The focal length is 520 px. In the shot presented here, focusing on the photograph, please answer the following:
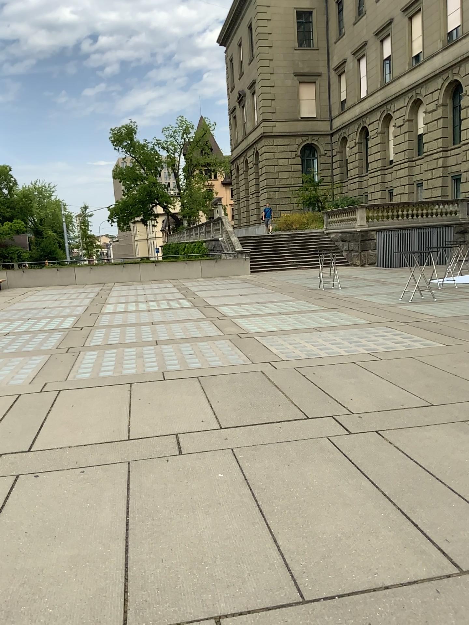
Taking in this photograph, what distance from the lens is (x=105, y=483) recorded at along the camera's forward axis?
3.35m

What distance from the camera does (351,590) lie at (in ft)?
7.33

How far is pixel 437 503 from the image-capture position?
293 cm

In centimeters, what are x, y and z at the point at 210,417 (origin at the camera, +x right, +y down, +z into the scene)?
(-22, 92, 448)

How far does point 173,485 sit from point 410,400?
8.00ft

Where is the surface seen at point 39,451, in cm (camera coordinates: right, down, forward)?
(-146, 105, 387)

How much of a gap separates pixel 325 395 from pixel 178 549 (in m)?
2.64

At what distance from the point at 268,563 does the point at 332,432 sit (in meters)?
1.74

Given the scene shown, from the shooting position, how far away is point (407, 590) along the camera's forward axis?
2230 mm

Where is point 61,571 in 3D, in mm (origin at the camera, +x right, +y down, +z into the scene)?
(-823, 1230, 2453)

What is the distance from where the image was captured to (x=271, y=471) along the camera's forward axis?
3.42 metres

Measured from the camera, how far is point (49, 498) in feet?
10.4

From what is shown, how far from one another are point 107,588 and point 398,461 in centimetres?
204

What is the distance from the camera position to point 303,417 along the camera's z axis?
4391 mm

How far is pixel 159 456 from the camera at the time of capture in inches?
147

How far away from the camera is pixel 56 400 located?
16.3 ft
